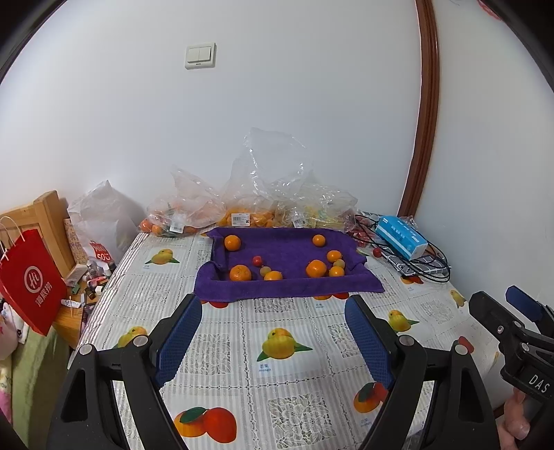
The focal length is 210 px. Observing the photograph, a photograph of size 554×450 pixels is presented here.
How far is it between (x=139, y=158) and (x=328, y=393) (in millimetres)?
763

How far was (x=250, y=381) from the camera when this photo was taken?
248mm

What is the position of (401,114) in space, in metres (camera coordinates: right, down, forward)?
(0.462, -0.452, 0.567)

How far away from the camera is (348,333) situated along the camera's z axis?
33.3cm

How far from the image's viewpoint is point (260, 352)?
0.293m

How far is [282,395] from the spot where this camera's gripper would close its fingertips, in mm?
203

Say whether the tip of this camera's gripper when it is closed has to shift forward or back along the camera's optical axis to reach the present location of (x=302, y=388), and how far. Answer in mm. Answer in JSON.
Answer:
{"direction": "forward", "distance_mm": 113}

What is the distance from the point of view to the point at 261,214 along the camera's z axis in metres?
0.607

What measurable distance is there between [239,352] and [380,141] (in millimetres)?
751

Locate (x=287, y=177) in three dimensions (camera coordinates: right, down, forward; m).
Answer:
(0.035, -0.151, 0.501)

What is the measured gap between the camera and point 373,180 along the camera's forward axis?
2.315ft

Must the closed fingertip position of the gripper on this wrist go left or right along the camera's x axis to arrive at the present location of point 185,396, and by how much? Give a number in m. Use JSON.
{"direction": "left", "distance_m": 0.116}

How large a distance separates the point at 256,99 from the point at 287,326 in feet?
1.921

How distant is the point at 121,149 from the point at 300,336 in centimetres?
72.8

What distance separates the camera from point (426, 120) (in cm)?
53.8

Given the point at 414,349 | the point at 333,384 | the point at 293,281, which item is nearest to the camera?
the point at 414,349

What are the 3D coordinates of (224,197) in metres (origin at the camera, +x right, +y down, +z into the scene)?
(-0.116, -0.102, 0.497)

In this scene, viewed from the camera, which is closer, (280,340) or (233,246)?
(280,340)

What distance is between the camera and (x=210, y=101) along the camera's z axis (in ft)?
1.642

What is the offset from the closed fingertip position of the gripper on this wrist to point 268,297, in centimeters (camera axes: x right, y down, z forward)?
(-0.8, 7.2, 26.2)

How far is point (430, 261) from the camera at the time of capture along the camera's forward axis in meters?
0.520

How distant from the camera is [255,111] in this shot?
21.23 inches

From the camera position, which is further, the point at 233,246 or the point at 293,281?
the point at 233,246

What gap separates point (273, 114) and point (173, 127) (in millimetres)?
302

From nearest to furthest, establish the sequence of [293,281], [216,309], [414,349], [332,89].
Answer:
1. [414,349]
2. [216,309]
3. [293,281]
4. [332,89]

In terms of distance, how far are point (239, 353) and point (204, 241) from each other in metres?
0.329

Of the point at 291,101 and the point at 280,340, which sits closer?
the point at 280,340
